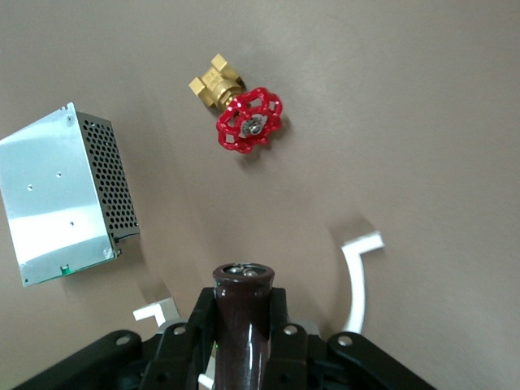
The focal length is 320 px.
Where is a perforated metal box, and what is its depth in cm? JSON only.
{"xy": [66, 194], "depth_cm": 25.2}
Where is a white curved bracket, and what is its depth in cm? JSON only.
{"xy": [363, 244], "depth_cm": 20.5}
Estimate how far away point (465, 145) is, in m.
0.210
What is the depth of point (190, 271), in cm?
26.3
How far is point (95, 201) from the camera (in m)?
0.244
